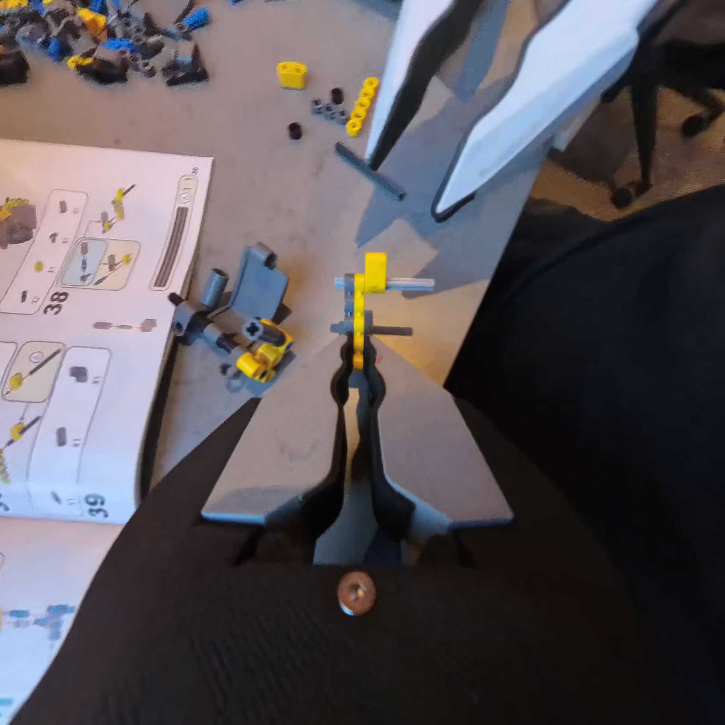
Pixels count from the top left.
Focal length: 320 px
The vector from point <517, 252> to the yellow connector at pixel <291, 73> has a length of 163 mm.
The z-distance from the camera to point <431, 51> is 115 mm.
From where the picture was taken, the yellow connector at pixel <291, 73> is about 182 mm away.
